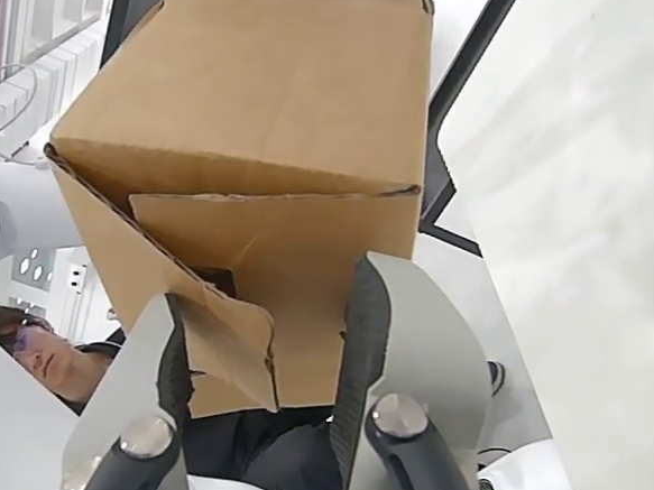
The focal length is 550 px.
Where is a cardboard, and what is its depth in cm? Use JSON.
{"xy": [250, 139], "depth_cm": 11.8}
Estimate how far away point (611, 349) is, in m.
0.286
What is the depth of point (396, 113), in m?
0.124
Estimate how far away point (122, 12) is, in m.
0.848
